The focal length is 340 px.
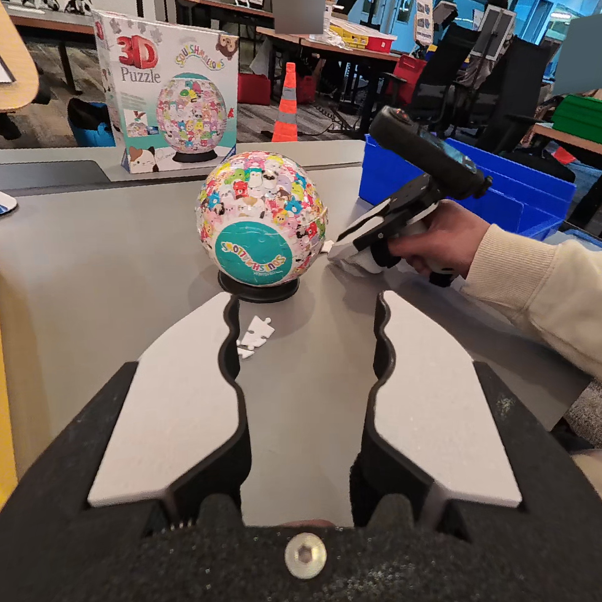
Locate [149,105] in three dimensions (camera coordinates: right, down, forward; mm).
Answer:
(-222, -285, 526)

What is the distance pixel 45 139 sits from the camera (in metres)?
2.331

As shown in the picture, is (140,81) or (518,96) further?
(518,96)

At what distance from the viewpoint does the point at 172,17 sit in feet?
14.873

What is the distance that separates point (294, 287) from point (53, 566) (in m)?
0.334

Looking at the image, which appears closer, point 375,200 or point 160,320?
point 160,320

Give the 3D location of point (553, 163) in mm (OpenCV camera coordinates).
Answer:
(1503, -809, 2019)

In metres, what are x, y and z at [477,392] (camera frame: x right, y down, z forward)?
(0.042, 0.022, 0.079)

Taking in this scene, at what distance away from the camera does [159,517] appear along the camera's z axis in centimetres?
5.9

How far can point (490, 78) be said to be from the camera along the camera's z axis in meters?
2.995

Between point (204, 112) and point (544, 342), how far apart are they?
59.6 cm

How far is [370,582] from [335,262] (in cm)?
41.1

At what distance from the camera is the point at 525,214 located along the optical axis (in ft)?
1.952

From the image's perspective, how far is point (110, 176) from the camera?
544mm

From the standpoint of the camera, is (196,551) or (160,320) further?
(160,320)

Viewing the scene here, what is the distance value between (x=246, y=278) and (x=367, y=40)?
348.3 centimetres

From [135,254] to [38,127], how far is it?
2907 mm

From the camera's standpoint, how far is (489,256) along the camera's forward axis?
331 mm

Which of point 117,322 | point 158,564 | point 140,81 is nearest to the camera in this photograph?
point 158,564

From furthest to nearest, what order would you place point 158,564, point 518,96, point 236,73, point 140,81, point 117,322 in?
1. point 518,96
2. point 236,73
3. point 140,81
4. point 117,322
5. point 158,564

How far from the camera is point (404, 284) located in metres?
0.426

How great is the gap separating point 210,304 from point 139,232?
1.203 ft

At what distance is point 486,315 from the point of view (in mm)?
399
